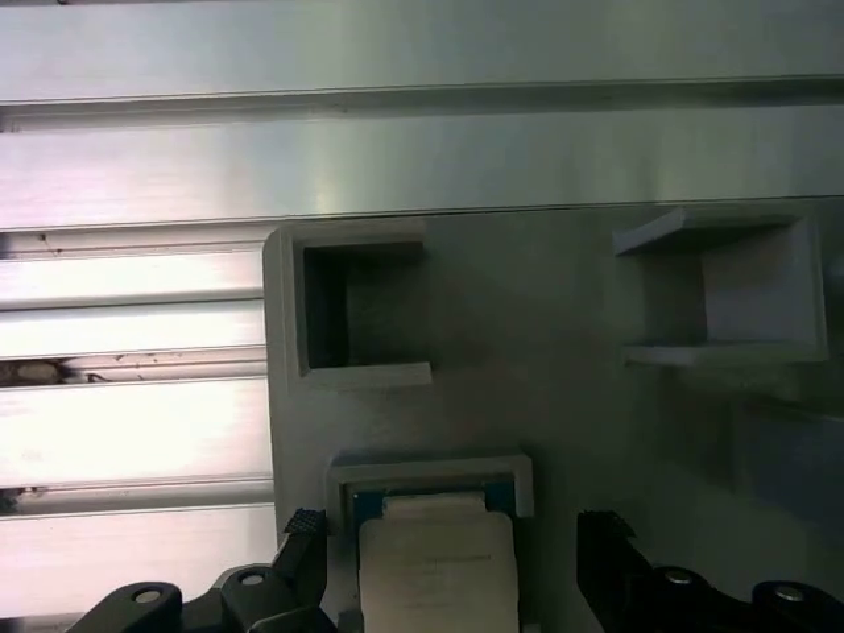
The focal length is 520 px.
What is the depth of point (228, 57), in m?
0.164
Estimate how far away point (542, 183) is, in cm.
16.6
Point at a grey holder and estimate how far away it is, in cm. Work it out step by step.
Pixel: (733, 276)
Endpoints: (645, 291), (820, 281)
Size in pixels = sqrt((820 - 645)^2 + (291 - 281)^2) = 175 px
Actual size ≈ 4.5 cm
Distance from the camera = focal length * actual size / size in pixels = 520 * 4.5 / 175 = 13.4 cm
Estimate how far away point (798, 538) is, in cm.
16.1
